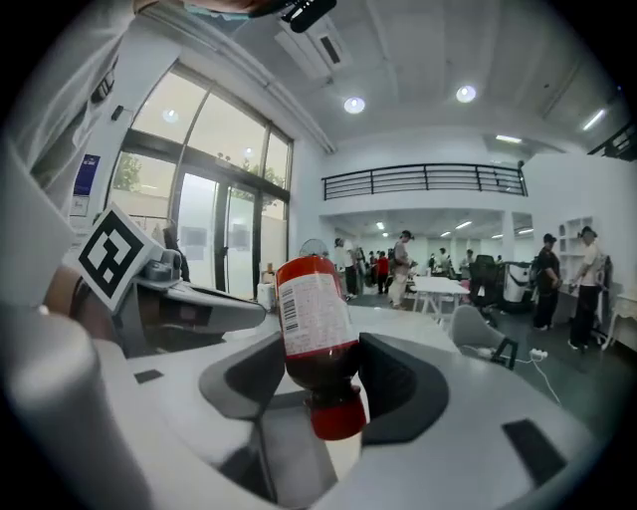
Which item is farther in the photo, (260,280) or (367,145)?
(367,145)

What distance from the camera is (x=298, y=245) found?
12.416 ft

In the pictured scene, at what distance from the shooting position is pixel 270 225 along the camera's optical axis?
11.038 ft

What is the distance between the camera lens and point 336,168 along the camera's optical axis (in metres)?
4.486

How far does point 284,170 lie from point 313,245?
2.223 meters

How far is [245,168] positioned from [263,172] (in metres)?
0.443

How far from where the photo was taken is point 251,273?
2982 mm

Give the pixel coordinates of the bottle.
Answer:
[316,335]

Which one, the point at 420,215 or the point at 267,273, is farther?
the point at 420,215

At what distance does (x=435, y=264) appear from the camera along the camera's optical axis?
593.4 centimetres

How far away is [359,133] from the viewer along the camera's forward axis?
13.216ft

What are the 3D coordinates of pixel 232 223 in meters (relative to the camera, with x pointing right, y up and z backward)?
(-1.681, 0.682, -2.555)

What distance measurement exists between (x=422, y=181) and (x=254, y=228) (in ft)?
14.338

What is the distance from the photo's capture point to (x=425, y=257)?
6.168m

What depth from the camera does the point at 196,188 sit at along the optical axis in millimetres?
1902

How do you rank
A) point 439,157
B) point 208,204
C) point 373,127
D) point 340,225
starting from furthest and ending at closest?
point 340,225, point 373,127, point 439,157, point 208,204

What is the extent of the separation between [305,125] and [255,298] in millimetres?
4739

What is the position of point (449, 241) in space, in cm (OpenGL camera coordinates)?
(576.4, 82.7, -558.9)
